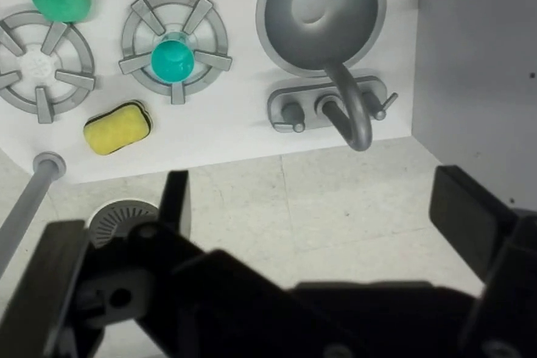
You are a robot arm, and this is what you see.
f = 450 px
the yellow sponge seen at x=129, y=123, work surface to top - 5 cm
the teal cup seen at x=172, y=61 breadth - 5 cm
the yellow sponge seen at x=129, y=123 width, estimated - 5 cm
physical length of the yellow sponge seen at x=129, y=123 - 8 cm
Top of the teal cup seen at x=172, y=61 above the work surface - 3 cm
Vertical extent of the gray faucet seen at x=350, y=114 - 17 cm
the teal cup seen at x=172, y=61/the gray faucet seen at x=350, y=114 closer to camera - The gray faucet
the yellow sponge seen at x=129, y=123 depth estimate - 55 cm
